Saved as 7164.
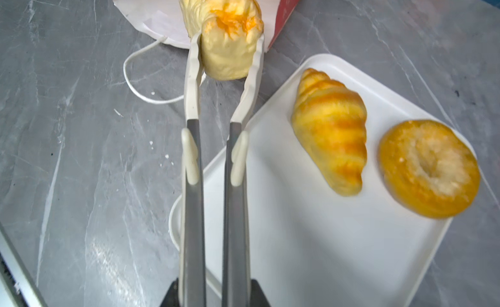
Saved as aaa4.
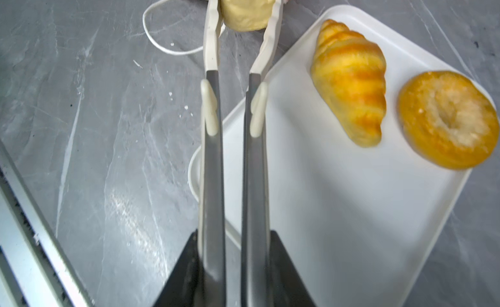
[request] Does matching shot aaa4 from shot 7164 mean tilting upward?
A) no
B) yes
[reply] A)
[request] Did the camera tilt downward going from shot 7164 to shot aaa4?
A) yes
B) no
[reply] A)
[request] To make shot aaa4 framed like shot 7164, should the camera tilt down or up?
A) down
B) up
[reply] B)
